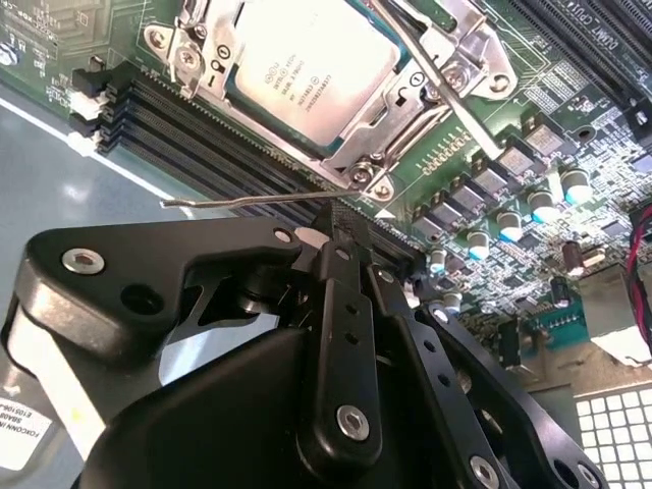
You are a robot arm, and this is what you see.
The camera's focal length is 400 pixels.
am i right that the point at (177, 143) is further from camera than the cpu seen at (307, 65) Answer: Yes
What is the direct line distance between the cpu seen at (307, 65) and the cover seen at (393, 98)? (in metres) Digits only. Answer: 0.028
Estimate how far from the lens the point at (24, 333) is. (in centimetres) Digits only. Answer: 6.8
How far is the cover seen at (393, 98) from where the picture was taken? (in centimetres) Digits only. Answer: 12.2
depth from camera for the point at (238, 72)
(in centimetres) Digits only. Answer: 12.7
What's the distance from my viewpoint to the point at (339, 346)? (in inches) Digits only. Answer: 3.1
